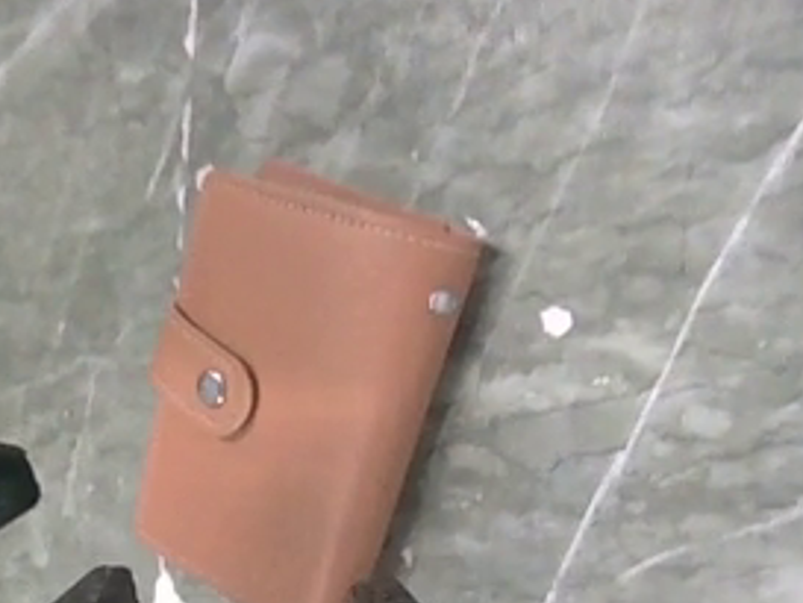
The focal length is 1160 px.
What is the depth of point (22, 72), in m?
0.363
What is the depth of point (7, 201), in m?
0.372
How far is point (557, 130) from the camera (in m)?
0.254
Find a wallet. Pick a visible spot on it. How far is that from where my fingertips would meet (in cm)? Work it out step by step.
Where the fingertips would meet: at (262, 584), depth ≈ 14.9 cm
Wallet: at (319, 301), depth ≈ 27.3 cm
Forward = object depth - fingertip depth = 27.3 - 14.9 = 12.4 cm
Right of the fingertips ≈ 1.1 cm
Down from the fingertips ≈ -5.3 cm
Straight-line distance = √(forward² + right² + down²) = √(12.4² + 1.1² + (-5.3)²) = 13.5 cm
